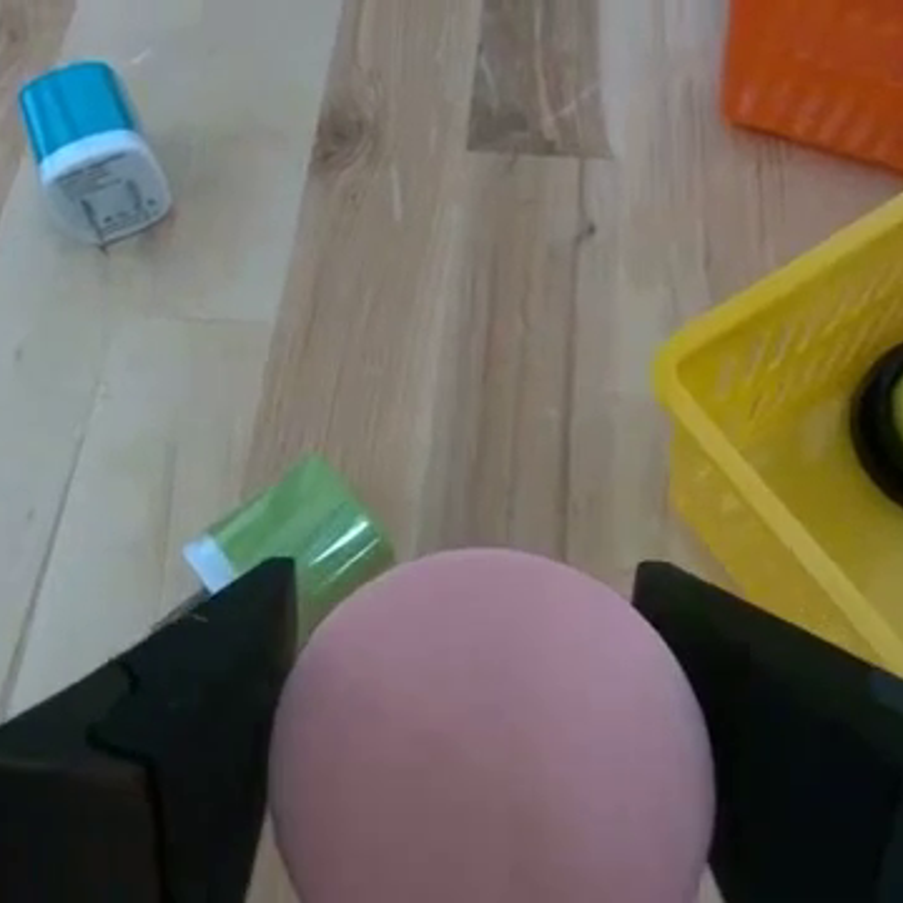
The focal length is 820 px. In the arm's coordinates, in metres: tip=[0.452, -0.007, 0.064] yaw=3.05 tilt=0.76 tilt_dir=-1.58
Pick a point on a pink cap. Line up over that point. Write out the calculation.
Pink cap: pixel (492, 756)
Spot straight below the gripper: (470, 597)
Gap right in the image ~ 0.002 m
Gap up in the image ~ -0.022 m
Image right, in the arm's axes = (cos(yaw), sin(yaw)) = (cos(3.05), sin(3.05)) = (-0.996, 0.091)
Image up, in the arm's axes = (-sin(yaw), cos(yaw)) = (-0.091, -0.996)
Move = gap right * image right + gap up * image up = 0.002 * (-0.996, 0.091) + (-0.022) * (-0.091, -0.996) = (0.000, 0.022) m
New position = tip + move = (0.452, -0.007) + (0.000, 0.022) = (0.452, 0.015) m
Length of the move = sqrt(0.000**2 + 0.022**2) = 0.022 m
Lined up to begin with (within 0.02 m)? 0.022 >= 0.02, so no
